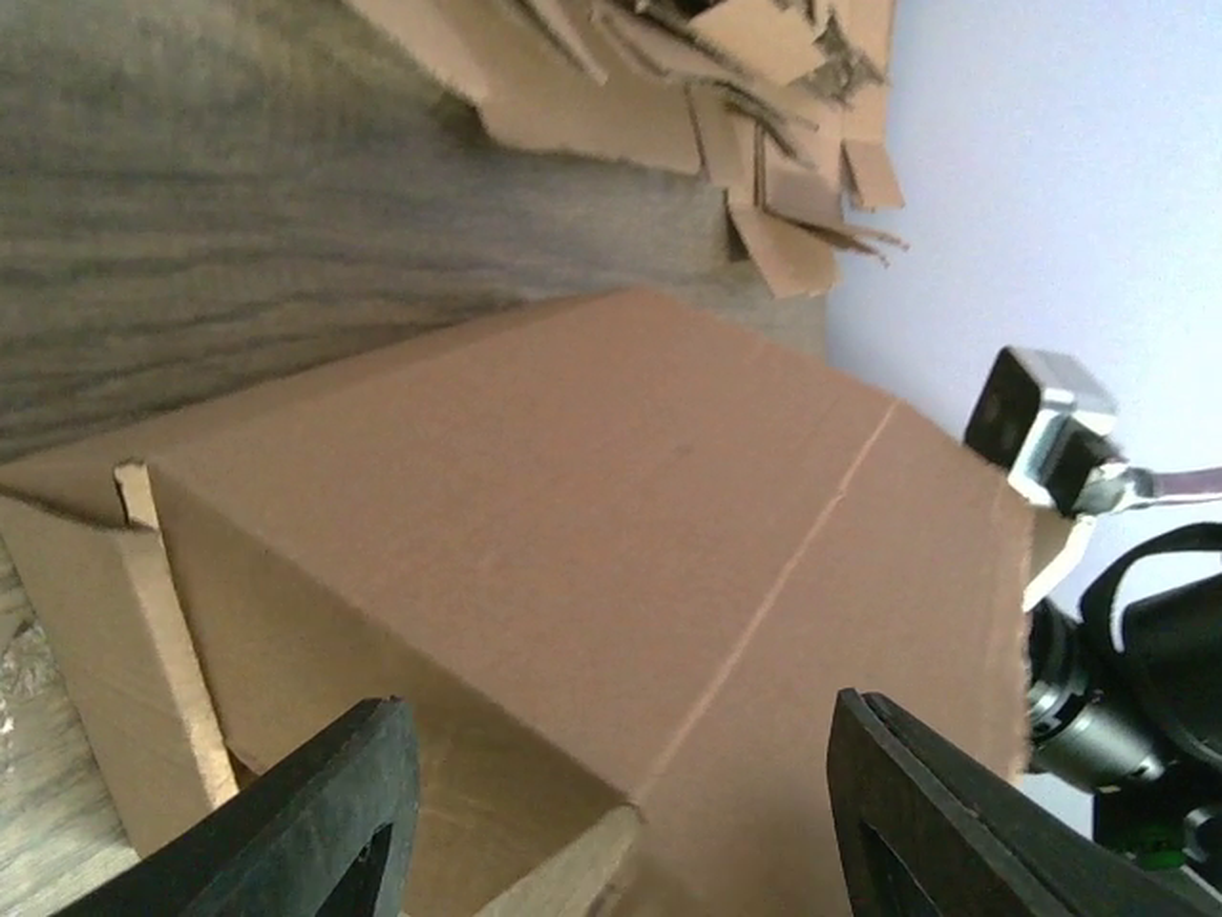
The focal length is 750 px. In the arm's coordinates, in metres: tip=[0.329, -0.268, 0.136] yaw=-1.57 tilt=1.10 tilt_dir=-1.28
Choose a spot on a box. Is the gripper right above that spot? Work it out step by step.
Box: at (608, 530)
Spot straight below the gripper: (623, 737)
Offset right in the image: about 0.035 m
Offset up in the image: about 0.016 m
Image right, in the arm's axes = (cos(yaw), sin(yaw)) = (cos(-1.57), sin(-1.57)) = (0.001, -1.000)
Image up, in the arm's axes = (-sin(yaw), cos(yaw)) = (1.000, 0.001)
Move = offset right * image right + offset up * image up = 0.035 * (0.001, -1.000) + 0.016 * (1.000, 0.001) = (0.016, -0.035) m
New position = tip + move = (0.329, -0.268) + (0.016, -0.035) = (0.345, -0.303) m
Distance to move = sqrt(0.016^2 + (-0.035)^2) = 0.038 m
Lined up (within 0.02 m)? 0.038 >= 0.02, so no
